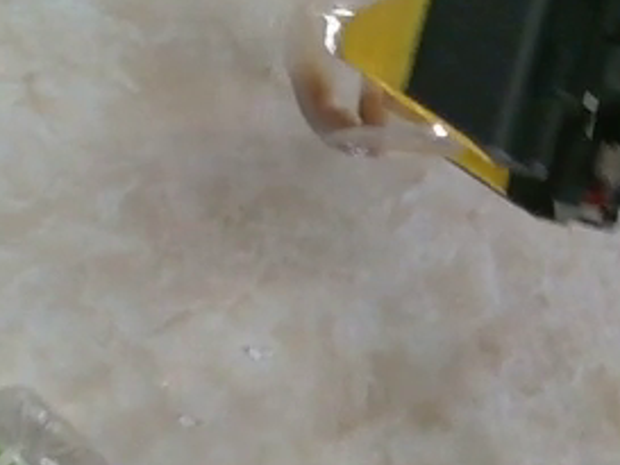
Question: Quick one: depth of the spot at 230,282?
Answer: 17.5 in

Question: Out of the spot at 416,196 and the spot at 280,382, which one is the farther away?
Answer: The spot at 416,196

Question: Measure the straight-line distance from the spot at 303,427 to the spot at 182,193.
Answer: 5.2 in

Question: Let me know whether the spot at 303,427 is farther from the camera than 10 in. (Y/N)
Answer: Y

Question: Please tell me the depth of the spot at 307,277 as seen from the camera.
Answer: 18.7 in

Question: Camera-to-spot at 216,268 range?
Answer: 17.4 in

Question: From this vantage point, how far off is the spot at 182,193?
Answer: 17.3 in

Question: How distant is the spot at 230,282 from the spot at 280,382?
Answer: 2.2 in

